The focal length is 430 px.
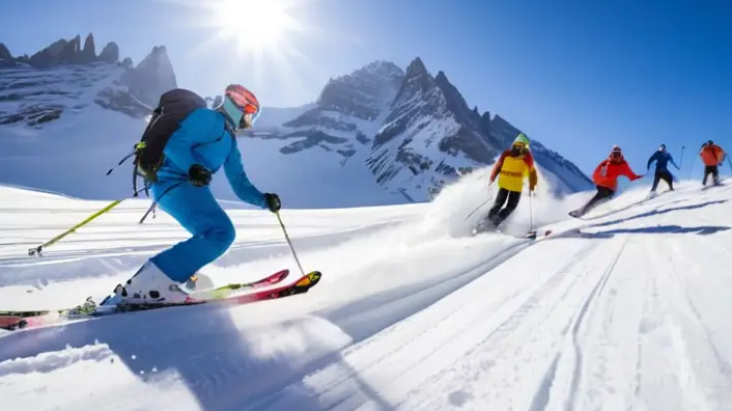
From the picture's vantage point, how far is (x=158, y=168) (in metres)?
3.04

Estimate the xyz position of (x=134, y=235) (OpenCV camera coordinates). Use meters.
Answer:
(-4.15, 0.53, 7.74)

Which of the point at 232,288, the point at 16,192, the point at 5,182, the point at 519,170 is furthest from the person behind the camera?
the point at 5,182

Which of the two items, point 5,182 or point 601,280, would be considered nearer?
point 601,280

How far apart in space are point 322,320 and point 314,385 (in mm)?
907

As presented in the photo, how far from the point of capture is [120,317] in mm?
2719

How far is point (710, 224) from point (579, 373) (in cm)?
752

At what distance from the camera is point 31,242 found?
659cm

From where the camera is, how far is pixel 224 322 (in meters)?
2.74

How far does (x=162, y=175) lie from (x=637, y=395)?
3.18 m

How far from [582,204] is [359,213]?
699 cm

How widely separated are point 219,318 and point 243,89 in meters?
1.89

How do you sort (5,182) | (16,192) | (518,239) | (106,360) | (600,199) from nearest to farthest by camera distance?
(106,360), (518,239), (600,199), (16,192), (5,182)

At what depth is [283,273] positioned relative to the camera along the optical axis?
4178 millimetres

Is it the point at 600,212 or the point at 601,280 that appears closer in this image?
the point at 601,280

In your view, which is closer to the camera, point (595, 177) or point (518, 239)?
point (518, 239)

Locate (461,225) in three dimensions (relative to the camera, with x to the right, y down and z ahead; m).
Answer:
(1.97, 0.41, 8.92)

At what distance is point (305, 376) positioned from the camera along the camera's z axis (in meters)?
2.03

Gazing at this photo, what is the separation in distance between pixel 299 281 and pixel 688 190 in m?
17.8

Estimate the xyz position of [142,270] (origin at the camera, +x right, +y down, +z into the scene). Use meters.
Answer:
(-1.58, 0.46, 3.06)

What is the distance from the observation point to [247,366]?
2.11m

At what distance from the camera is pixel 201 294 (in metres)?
3.40

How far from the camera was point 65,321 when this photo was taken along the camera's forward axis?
2728mm
